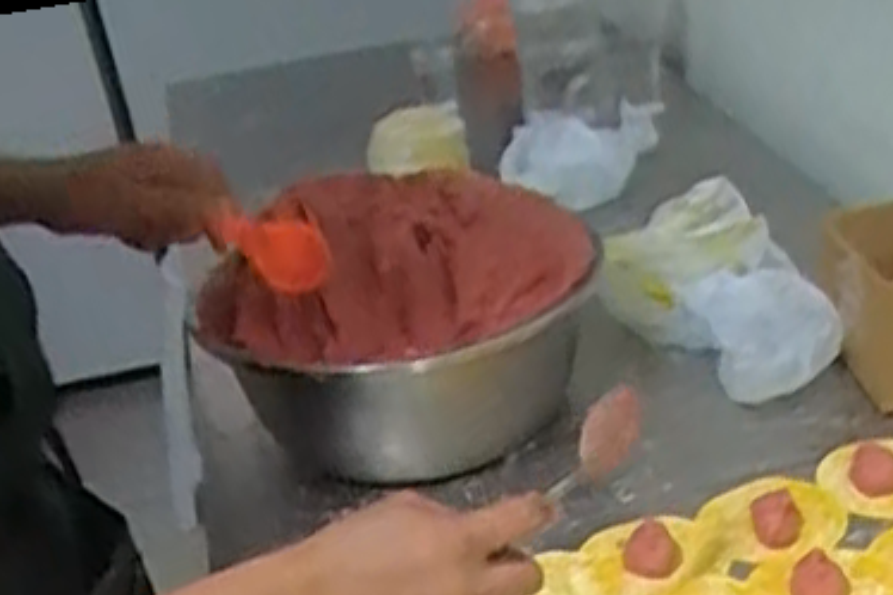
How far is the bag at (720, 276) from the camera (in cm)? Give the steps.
Edge pixels: (653, 211), (797, 392)
Physical span ~ 17.2 cm
Span in pixels = sqrt((797 - 653)**2 + (392 - 211)**2) = 231 px
Focal length ~ 1350 px
Depth = focal length * physical span / span in pixels = 1350 * 17.2 / 231 = 100.5 cm
